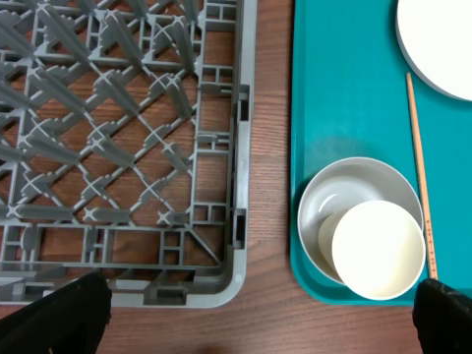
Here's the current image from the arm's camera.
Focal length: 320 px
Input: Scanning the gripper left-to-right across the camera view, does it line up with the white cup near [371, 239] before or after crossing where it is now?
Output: After
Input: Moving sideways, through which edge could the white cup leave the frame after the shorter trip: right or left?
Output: Right
